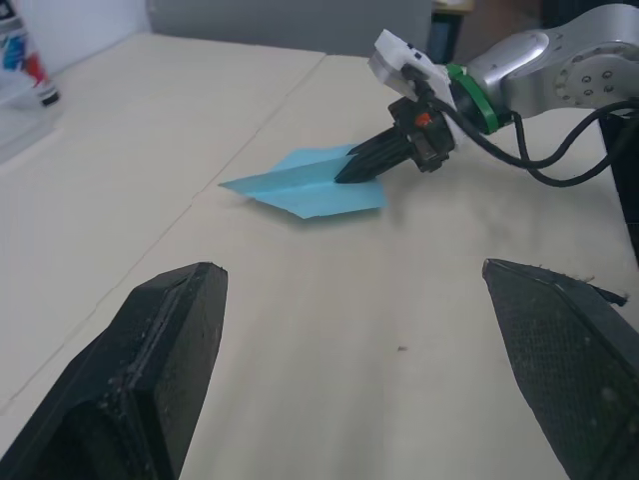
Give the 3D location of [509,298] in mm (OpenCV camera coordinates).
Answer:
(42, 13, 87)

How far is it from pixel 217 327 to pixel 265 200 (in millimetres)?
277

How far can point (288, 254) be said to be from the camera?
33.0 cm

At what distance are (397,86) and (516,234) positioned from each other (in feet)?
0.533

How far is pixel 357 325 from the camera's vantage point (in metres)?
0.281

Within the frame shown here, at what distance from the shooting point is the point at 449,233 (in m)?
0.342

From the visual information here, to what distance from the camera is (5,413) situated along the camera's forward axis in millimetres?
240

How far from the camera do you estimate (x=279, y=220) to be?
0.364 m

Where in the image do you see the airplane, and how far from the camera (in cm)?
(305, 182), 36.6 cm

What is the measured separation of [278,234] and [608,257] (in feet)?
0.893

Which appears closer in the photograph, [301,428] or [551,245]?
[301,428]

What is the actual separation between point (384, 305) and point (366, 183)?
0.405ft

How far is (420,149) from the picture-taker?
31.6cm

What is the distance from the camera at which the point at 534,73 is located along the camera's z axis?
286mm

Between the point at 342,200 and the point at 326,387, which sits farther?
the point at 342,200

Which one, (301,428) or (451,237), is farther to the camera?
(451,237)

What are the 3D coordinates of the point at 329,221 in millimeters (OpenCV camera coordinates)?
(9, -16, 359)

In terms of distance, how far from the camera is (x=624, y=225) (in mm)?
337
